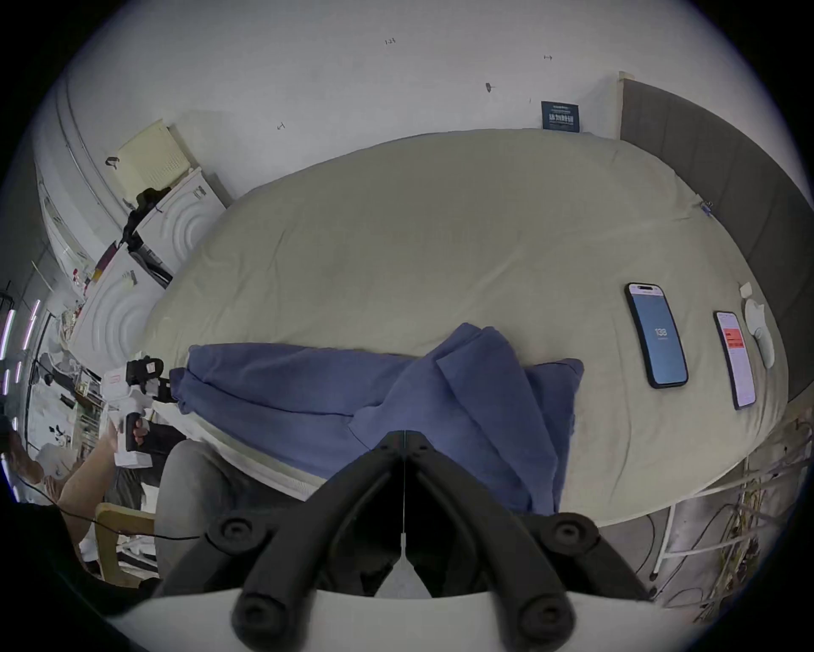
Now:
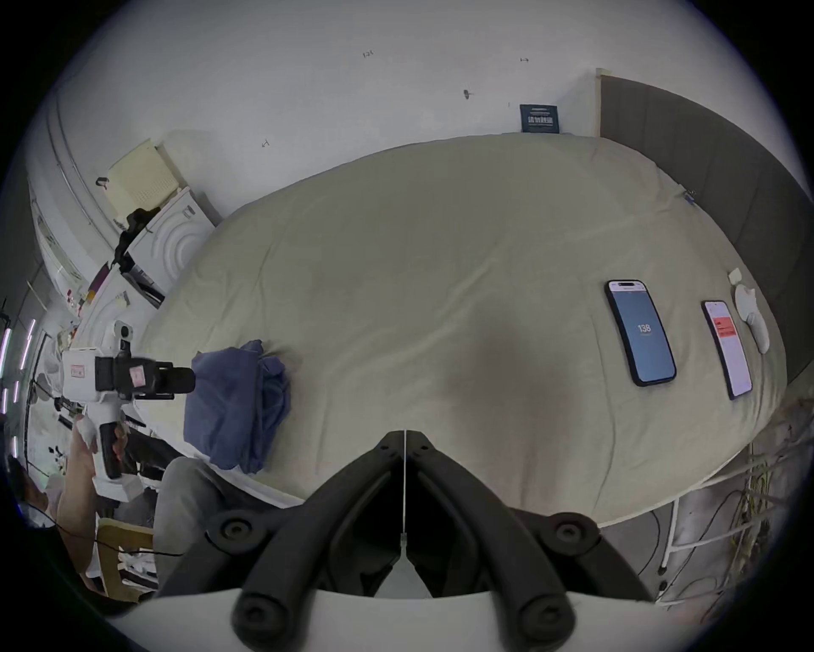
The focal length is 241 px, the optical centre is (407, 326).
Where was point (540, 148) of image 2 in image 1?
[561, 146]
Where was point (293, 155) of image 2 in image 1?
[308, 140]
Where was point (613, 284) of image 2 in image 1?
[633, 287]
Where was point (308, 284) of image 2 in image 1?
[323, 269]
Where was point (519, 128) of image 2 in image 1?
[540, 125]
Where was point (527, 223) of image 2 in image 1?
[549, 220]
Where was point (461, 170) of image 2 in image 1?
[482, 162]
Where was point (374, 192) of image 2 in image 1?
[392, 179]
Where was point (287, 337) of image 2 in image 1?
[301, 322]
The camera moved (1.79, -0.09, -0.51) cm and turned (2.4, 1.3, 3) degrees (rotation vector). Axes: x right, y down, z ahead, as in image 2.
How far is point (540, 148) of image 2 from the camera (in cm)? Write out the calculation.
Match in image 1: (561, 146)
Lens distortion: too large to triangulate
Estimated depth ≈ 55.8 cm
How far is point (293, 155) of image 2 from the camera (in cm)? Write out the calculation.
Match in image 1: (308, 140)
Lens distortion: too large to triangulate
Estimated depth ≈ 93.4 cm
